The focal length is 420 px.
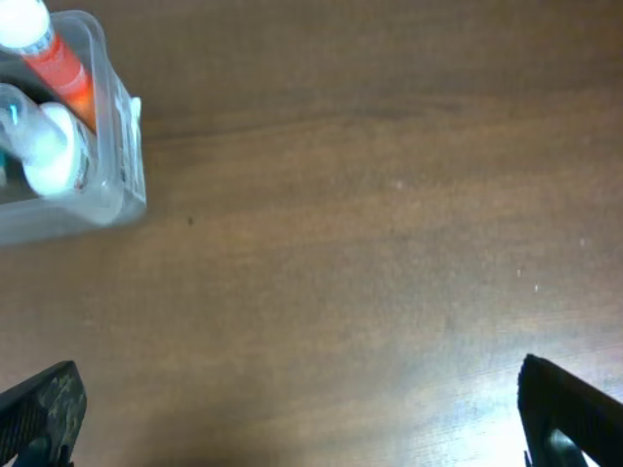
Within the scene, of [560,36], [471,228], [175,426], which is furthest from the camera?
[560,36]

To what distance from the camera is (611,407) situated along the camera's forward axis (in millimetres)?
73

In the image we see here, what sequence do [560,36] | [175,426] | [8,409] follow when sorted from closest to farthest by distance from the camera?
[8,409], [175,426], [560,36]

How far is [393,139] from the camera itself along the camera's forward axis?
0.368 metres

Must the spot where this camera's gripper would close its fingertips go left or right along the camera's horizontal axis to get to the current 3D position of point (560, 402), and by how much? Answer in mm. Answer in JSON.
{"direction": "right", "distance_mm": 54}

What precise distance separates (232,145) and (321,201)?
91 mm

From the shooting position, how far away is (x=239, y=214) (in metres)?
0.350

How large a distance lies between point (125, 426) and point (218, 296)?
4.79 inches

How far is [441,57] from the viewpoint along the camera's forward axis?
0.385m

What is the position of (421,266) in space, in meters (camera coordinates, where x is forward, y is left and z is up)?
(0.347, -0.088, -0.027)

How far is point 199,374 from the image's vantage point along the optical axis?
325mm

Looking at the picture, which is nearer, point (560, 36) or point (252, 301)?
point (252, 301)

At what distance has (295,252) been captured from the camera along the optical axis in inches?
13.62

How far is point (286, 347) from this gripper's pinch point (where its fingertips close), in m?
0.243

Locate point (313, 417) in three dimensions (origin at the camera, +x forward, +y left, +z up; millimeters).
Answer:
(322, -1, -140)

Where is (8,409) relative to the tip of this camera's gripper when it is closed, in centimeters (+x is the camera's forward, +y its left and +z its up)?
(-2.7, 4.5, 0.4)

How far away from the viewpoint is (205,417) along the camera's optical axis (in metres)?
0.319

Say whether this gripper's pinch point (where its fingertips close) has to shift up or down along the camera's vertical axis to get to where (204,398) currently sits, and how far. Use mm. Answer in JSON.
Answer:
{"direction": "down", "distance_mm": 94}

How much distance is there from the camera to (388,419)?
0.324m

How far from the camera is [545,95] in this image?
381 mm

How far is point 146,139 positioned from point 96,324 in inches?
6.39

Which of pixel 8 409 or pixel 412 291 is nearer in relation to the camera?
pixel 8 409

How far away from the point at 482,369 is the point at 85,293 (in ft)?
1.056

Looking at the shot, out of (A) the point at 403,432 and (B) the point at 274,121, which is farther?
(B) the point at 274,121

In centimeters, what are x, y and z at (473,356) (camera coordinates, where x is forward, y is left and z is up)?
(33.5, -12.5, -9.5)

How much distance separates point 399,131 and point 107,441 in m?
0.345

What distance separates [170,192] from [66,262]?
0.104 m
